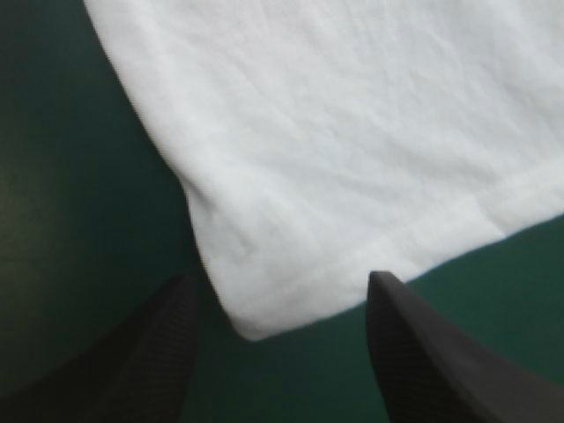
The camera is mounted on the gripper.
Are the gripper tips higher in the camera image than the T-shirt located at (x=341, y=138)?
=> no
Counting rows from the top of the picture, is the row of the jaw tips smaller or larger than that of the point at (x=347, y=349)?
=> smaller
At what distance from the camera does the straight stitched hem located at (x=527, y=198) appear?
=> 170 mm
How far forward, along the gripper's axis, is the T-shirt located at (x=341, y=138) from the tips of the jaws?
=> 45 mm
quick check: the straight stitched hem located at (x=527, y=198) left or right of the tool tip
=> right
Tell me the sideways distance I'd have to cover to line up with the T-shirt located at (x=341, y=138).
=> right by 20 mm
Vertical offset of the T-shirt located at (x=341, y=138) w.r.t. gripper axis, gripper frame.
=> up by 35 mm
